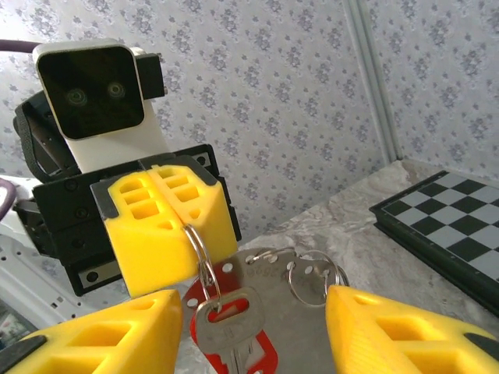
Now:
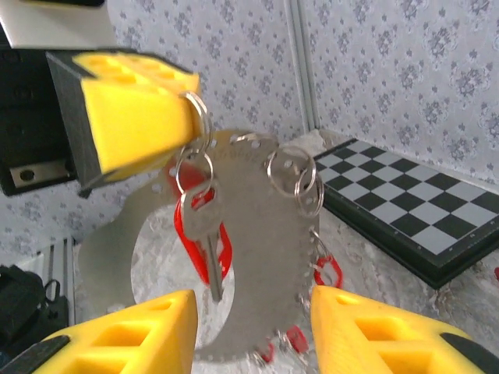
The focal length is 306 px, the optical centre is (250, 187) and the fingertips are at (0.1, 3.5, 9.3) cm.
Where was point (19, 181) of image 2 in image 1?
[86, 283]
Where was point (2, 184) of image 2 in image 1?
[73, 287]
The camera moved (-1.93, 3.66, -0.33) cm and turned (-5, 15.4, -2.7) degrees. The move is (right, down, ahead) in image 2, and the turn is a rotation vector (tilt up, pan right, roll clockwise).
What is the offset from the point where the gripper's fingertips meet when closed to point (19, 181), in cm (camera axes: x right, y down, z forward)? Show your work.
Same point in image 1: (86, 283)
Lens distortion: small
Without the rotation = (86, 283) rotated by (5, -15.4, 2.7) degrees = (-40, 260)
Parallax in y = 260 - 181 = 79 px
Pixels from centre = 260 - 187 = 73 px
Depth = (focal length * move down - pixels from centre * move ahead) / parallax = (306 * 3.66 - 73 * (-0.33)) / 79 = (1119.96 - (-24.09)) / 79 = 1144.05 / 79 = 14.5 cm
Right of the camera ≈ -11.2 cm
Down from the camera ≈ -0.3 cm
Offset = (right, down, depth) - fingertips = (-11.2, -0.3, 14.5) - (0.1, 3.5, 9.3) = (-11.3, -3.8, 5.2) cm
Between the fingers? no
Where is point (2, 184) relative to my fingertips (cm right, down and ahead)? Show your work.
Same point in image 1: (73, 287)
Lens distortion: small
Without the rotation = (73, 287) rotated by (5, -15.4, 2.7) degrees = (-59, 265)
Parallax in y = 265 - 184 = 81 px
Pixels from centre = 265 - 187 = 78 px
Depth = (focal length * move down - pixels from centre * move ahead) / parallax = (306 * 3.66 - 78 * (-0.33)) / 81 = (1119.96 - (-25.74)) / 81 = 1145.7 / 81 = 14.1 cm
Right of the camera ≈ -11.6 cm
Down from the camera ≈ -0.1 cm
Offset = (right, down, depth) - fingertips = (-11.6, -0.1, 14.1) - (0.1, 3.5, 9.3) = (-11.7, -3.6, 4.8) cm
Between the fingers? no
